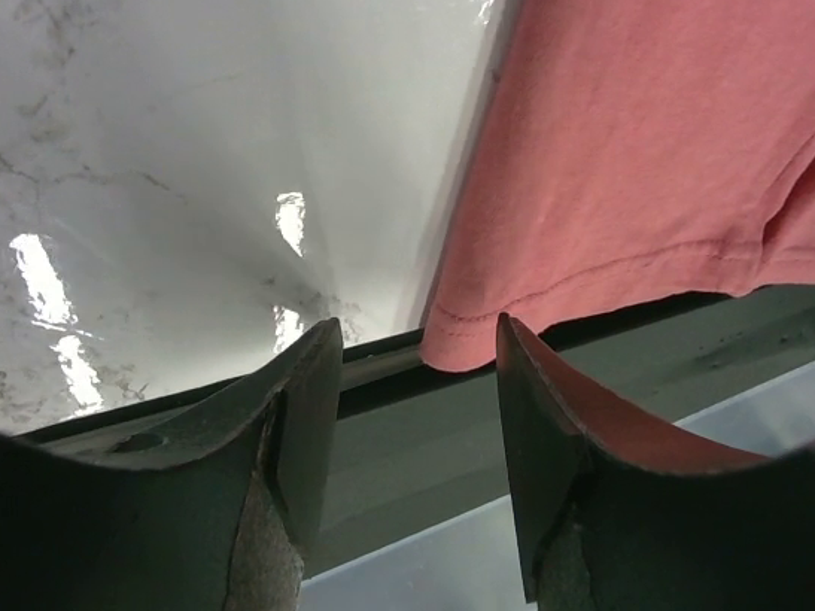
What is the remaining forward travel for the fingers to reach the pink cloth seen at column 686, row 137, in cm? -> Roughly 5.0 cm
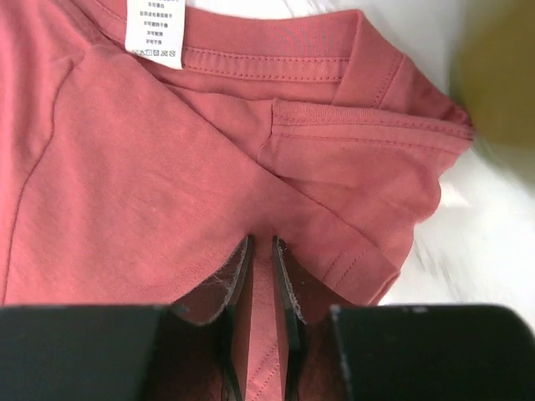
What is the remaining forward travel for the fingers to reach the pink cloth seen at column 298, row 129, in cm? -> Roughly 3.7 cm
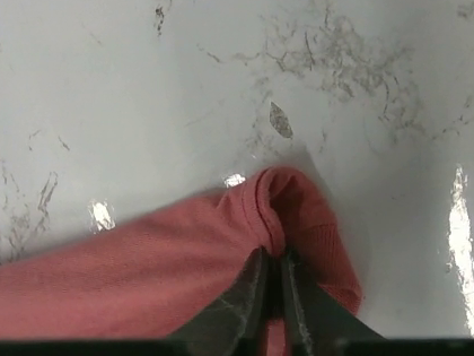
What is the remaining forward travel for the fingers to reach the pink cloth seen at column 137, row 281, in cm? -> Roughly 0.5 cm
